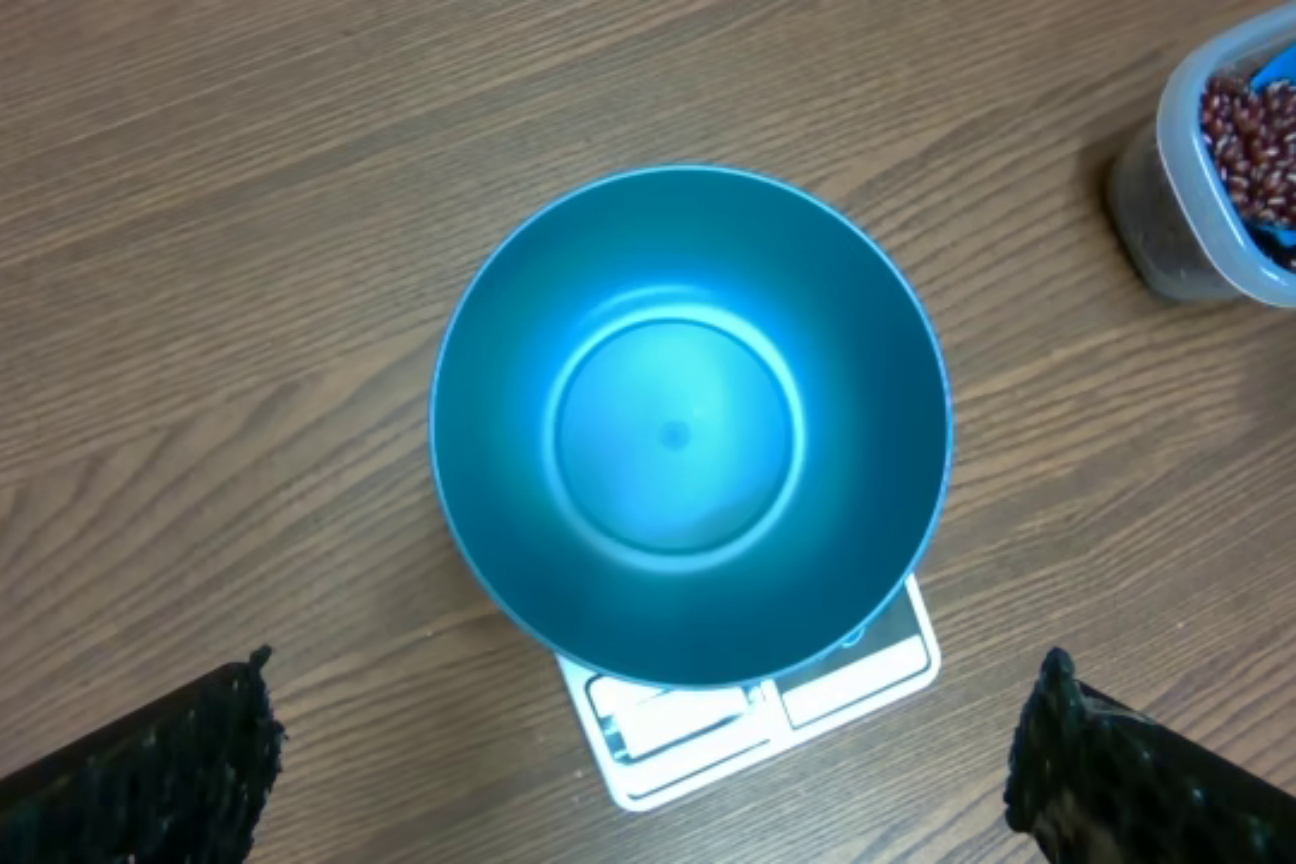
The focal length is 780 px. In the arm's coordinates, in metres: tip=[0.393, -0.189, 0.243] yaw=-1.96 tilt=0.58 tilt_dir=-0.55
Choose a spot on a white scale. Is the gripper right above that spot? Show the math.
White scale: at (872, 673)
Where the gripper would land: (599, 586)
Error right in the image ≈ 0.118 m
Error up in the image ≈ -0.040 m
Image right, in the arm's axes = (cos(yaw), sin(yaw)) = (cos(-1.96), sin(-1.96)) = (-0.379, -0.925)
Image up, in the arm's axes = (-sin(yaw), cos(yaw)) = (0.925, -0.379)
Move = error right × image right + error up × image up = 0.118 × (-0.379, -0.925) + (-0.040) × (0.925, -0.379) = (-0.082, -0.094) m
New position = tip + move = (0.393, -0.189) + (-0.082, -0.094) = (0.311, -0.283) m
Length of the move = √((-0.082)² + (-0.094)²) = 0.125 m
Lined up (within 0.02 m)? 0.125 ≥ 0.02, so no
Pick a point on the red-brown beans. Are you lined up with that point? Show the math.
Red-brown beans: at (1263, 147)
Where the gripper would land: (599, 586)
Error right in the image ≈ 0.269 m
Error up in the image ≈ 0.177 m
Image right, in the arm's axes = (cos(yaw), sin(yaw)) = (cos(-1.96), sin(-1.96)) = (-0.379, -0.925)
Image up, in the arm's axes = (-sin(yaw), cos(yaw)) = (0.925, -0.379)
Move = error right × image right + error up × image up = 0.269 × (-0.379, -0.925) + 0.177 × (0.925, -0.379) = (0.062, -0.316) m
New position = tip + move = (0.393, -0.189) + (0.062, -0.316) = (0.455, -0.505) m
Length of the move = √(0.062² + (-0.316)²) = 0.322 m
Lined up (within 0.02 m)? 0.322 ≥ 0.02, so no
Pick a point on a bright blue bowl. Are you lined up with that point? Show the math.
Bright blue bowl: at (692, 421)
Where the gripper would land: (599, 586)
Error right in the image ≈ 0.037 m
Error up in the image ≈ 0.064 m
Image right, in the arm's axes = (cos(yaw), sin(yaw)) = (cos(-1.96), sin(-1.96)) = (-0.379, -0.925)
Image up, in the arm's axes = (-sin(yaw), cos(yaw)) = (0.925, -0.379)
Move = error right × image right + error up × image up = 0.037 × (-0.379, -0.925) + 0.064 × (0.925, -0.379) = (0.045, -0.058) m
New position = tip + move = (0.393, -0.189) + (0.045, -0.058) = (0.438, -0.247) m
Length of the move = √(0.045² + (-0.058)²) = 0.073 m
Lined up (within 0.02 m)? 0.073 ≥ 0.02, so no
